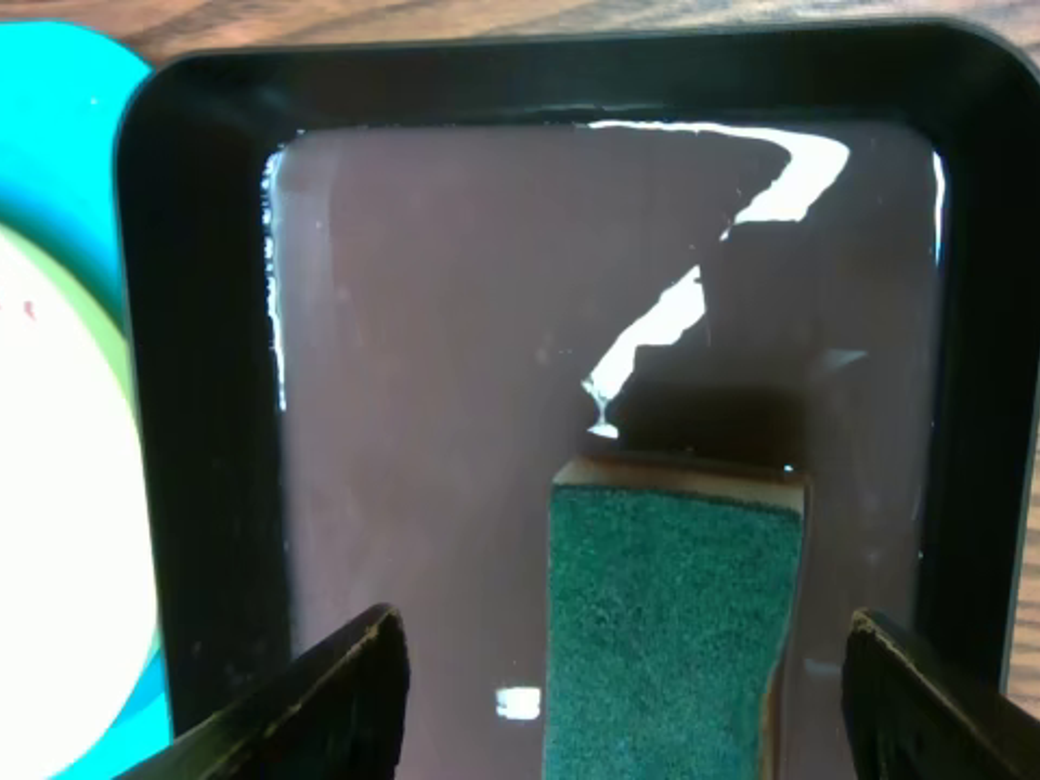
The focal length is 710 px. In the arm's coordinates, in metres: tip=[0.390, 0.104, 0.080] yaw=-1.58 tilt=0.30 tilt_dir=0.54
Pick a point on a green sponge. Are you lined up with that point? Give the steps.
Green sponge: pixel (674, 540)
Going straight down, the gripper lands at: (665, 505)
Offset right in the picture ≈ 0.002 m
Offset up in the picture ≈ -0.008 m
Picture right, in the arm's axes = (cos(yaw), sin(yaw)) = (cos(-1.58), sin(-1.58)) = (-0.009, -1.000)
Picture up, in the arm's axes = (-sin(yaw), cos(yaw)) = (1.000, -0.009)
Move = offset right × picture right + offset up × picture up = 0.002 × (-0.009, -1.000) + (-0.008) × (1.000, -0.009) = (-0.008, -0.002) m
New position = tip + move = (0.390, 0.104) + (-0.008, -0.002) = (0.382, 0.102) m
Distance to move = √((-0.008)² + (-0.002)²) = 0.008 m
Lined up (within 0.02 m)? 0.008 < 0.02, so yes
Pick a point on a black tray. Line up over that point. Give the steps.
Black tray: pixel (928, 74)
Going straight down, the gripper lands at: (665, 505)
Offset right in the picture ≈ 0.047 m
Offset up in the picture ≈ 0.086 m
Picture right, in the arm's axes = (cos(yaw), sin(yaw)) = (cos(-1.58), sin(-1.58)) = (-0.009, -1.000)
Picture up, in the arm's axes = (-sin(yaw), cos(yaw)) = (1.000, -0.009)
Move = offset right × picture right + offset up × picture up = 0.047 × (-0.009, -1.000) + 0.086 × (1.000, -0.009) = (0.086, -0.048) m
New position = tip + move = (0.390, 0.104) + (0.086, -0.048) = (0.476, 0.056) m
Distance to move = √(0.086² + (-0.048)²) = 0.098 m
Already lined up (within 0.02 m)? 0.098 ≥ 0.02, so no
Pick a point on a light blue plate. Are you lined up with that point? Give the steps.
Light blue plate: pixel (37, 79)
Going straight down, the gripper lands at: (665, 505)
Offset right in the picture ≈ -0.175 m
Offset up in the picture ≈ 0.099 m
Picture right, in the arm's axes = (cos(yaw), sin(yaw)) = (cos(-1.58), sin(-1.58)) = (-0.009, -1.000)
Picture up, in the arm's axes = (-sin(yaw), cos(yaw)) = (1.000, -0.009)
Move = offset right × picture right + offset up × picture up = -0.175 × (-0.009, -1.000) + 0.099 × (1.000, -0.009) = (0.101, 0.174) m
New position = tip + move = (0.390, 0.104) + (0.101, 0.174) = (0.491, 0.278) m
Distance to move = √(0.101² + 0.174²) = 0.201 m
Lined up (within 0.02 m)? 0.201 ≥ 0.02, so no
